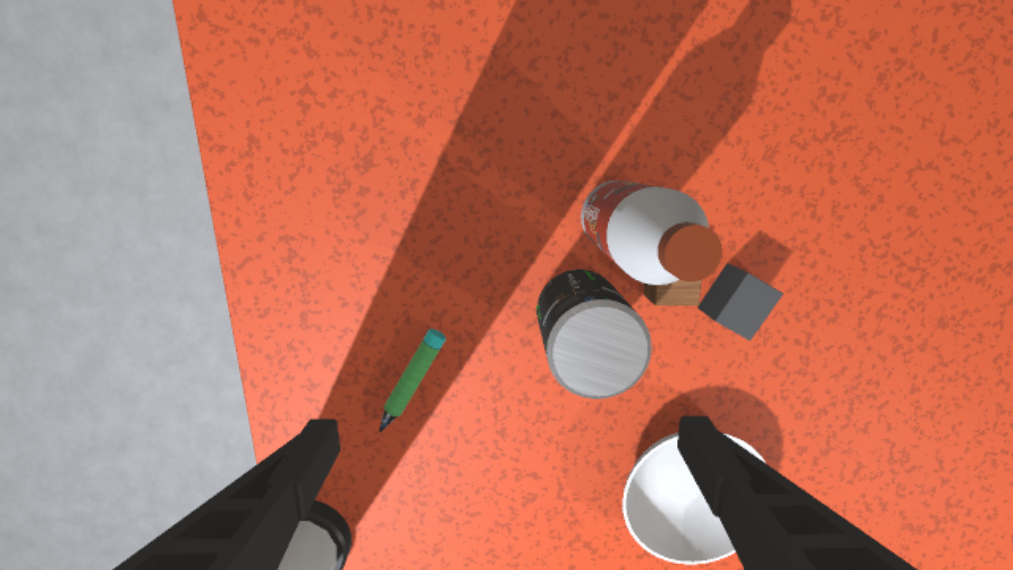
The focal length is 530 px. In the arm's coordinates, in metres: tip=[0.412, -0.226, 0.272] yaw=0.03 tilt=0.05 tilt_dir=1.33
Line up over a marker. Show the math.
Marker: at (412, 376)
Where the gripper would land: (501, 223)
Gap right in the picture ≈ -0.080 m
Gap up in the picture ≈ -0.132 m
Picture right, in the arm's axes = (cos(yaw), sin(yaw)) = (cos(0.03), sin(0.03)) = (1.000, 0.030)
Picture up, in the arm's axes = (-sin(yaw), cos(yaw)) = (-0.030, 1.000)
Move = gap right × picture right + gap up × picture up = -0.080 × (1.000, 0.030) + (-0.132) × (-0.030, 1.000) = (-0.076, -0.134) m
Target = tip + move = (0.412, -0.226) + (-0.076, -0.134) = (0.336, -0.360) m
Distance to move = √((-0.076)² + (-0.134)²) = 0.154 m
Lined up before the move (within 0.02 m)? 0.154 ≥ 0.02, so no
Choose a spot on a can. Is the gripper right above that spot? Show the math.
Can: at (592, 334)
Where the gripper would land: (501, 223)
Gap right in the picture ≈ 0.062 m
Gap up in the picture ≈ -0.064 m
Picture right, in the arm's axes = (cos(yaw), sin(yaw)) = (cos(0.03), sin(0.03)) = (1.000, 0.030)
Picture up, in the arm's axes = (-sin(yaw), cos(yaw)) = (-0.030, 1.000)
Move = gap right × picture right + gap up × picture up = 0.062 × (1.000, 0.030) + (-0.064) × (-0.030, 1.000) = (0.064, -0.062) m
Target = tip + move = (0.412, -0.226) + (0.064, -0.062) = (0.476, -0.288) m
Distance to move = √(0.064² + (-0.062)²) = 0.089 m
Lined up (within 0.02 m)? 0.089 ≥ 0.02, so no
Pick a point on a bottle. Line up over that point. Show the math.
Bottle: at (651, 231)
Where the gripper would land: (501, 223)
Gap right in the picture ≈ 0.085 m
Gap up in the picture ≈ 0.013 m
Picture right, in the arm's axes = (cos(yaw), sin(yaw)) = (cos(0.03), sin(0.03)) = (1.000, 0.030)
Picture up, in the arm's axes = (-sin(yaw), cos(yaw)) = (-0.030, 1.000)
Move = gap right × picture right + gap up × picture up = 0.085 × (1.000, 0.030) + 0.013 × (-0.030, 1.000) = (0.085, 0.016) m
Target = tip + move = (0.412, -0.226) + (0.085, 0.016) = (0.497, -0.210) m
Distance to move = √(0.085² + 0.016²) = 0.086 m
Lined up before the move (within 0.02 m)? 0.086 ≥ 0.02, so no
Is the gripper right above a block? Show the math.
Block: at (739, 301)
Where the gripper would land: (501, 223)
Gap right in the picture ≈ 0.195 m
Gap up in the picture ≈ -0.061 m
Picture right, in the arm's axes = (cos(yaw), sin(yaw)) = (cos(0.03), sin(0.03)) = (1.000, 0.030)
Picture up, in the arm's axes = (-sin(yaw), cos(yaw)) = (-0.030, 1.000)
Move = gap right × picture right + gap up × picture up = 0.195 × (1.000, 0.030) + (-0.061) × (-0.030, 1.000) = (0.197, -0.055) m
Target = tip + move = (0.412, -0.226) + (0.197, -0.055) = (0.609, -0.281) m
Distance to move = √(0.197² + (-0.055)²) = 0.205 m
Lined up (within 0.02 m)? 0.205 ≥ 0.02, so no
